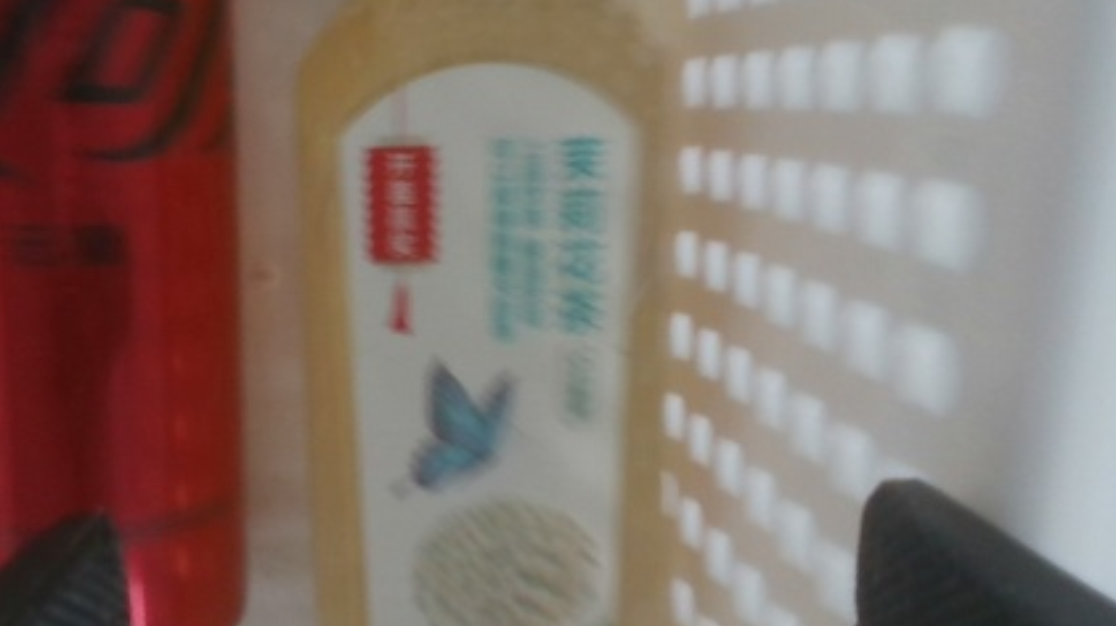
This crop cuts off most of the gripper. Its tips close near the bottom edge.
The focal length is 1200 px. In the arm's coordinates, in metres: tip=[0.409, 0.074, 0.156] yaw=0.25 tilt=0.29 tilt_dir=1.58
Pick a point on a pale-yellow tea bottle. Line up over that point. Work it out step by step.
Pale-yellow tea bottle: pixel (478, 340)
Going straight down, the gripper lands at: (459, 441)
Error right in the image ≈ 0.003 m
Error up in the image ≈ 0.016 m
Image right, in the arm's axes = (cos(yaw), sin(yaw)) = (cos(0.25), sin(0.25)) = (0.969, 0.247)
Image up, in the arm's axes = (-sin(yaw), cos(yaw)) = (-0.247, 0.969)
Move = error right · image right + error up · image up = 0.003 · (0.969, 0.247) + 0.016 · (-0.247, 0.969) = (-0.001, 0.016) m
Goal = tip + move = (0.409, 0.074) + (-0.001, 0.016) = (0.408, 0.090) m
Length of the move = √((-0.001)² + 0.016²) = 0.016 m
Lined up before the move (within 0.02 m)? 0.016 < 0.02, so yes
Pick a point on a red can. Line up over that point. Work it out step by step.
Red can: pixel (54, 205)
Going straight down, the gripper lands at: (459, 441)
Error right in the image ≈ -0.059 m
Error up in the image ≈ 0.040 m
Image right, in the arm's axes = (cos(yaw), sin(yaw)) = (cos(0.25), sin(0.25)) = (0.969, 0.247)
Image up, in the arm's axes = (-sin(yaw), cos(yaw)) = (-0.247, 0.969)
Move = error right · image right + error up · image up = -0.059 · (0.969, 0.247) + 0.040 · (-0.247, 0.969) = (-0.067, 0.024) m
Goal = tip + move = (0.409, 0.074) + (-0.067, 0.024) = (0.342, 0.098) m
Length of the move = √((-0.067)² + 0.024²) = 0.071 m
Lined up before the move (within 0.02 m)? 0.071 ≥ 0.02, so no
